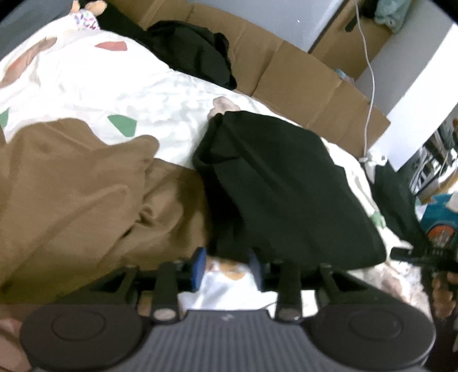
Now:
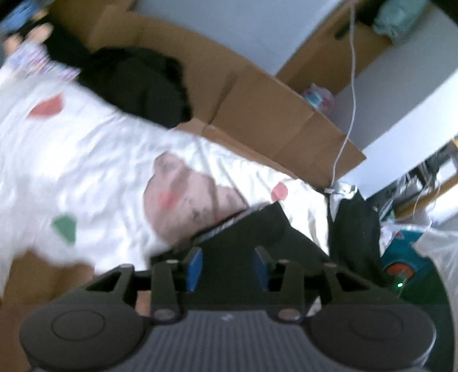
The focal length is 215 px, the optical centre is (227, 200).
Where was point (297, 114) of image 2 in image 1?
[328, 83]
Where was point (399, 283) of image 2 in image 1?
[442, 243]
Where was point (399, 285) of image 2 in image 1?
[442, 245]
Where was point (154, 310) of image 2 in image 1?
on the gripper
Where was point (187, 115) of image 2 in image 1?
[234, 83]
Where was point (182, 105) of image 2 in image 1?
[229, 73]
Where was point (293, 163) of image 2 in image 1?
[328, 133]
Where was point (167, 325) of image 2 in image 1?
on the gripper
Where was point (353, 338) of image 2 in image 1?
on the gripper
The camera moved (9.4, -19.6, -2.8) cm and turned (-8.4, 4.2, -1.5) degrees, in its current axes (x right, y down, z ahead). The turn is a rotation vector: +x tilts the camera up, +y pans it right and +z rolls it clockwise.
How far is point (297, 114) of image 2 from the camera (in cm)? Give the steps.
Match in image 1: (328, 83)
Lens distortion: too large to triangulate
Depth by eye ≈ 52.6 cm
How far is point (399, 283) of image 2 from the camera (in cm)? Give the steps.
Match in image 1: (442, 243)
Lens distortion: too large to triangulate
Depth by eye ≈ 52.0 cm
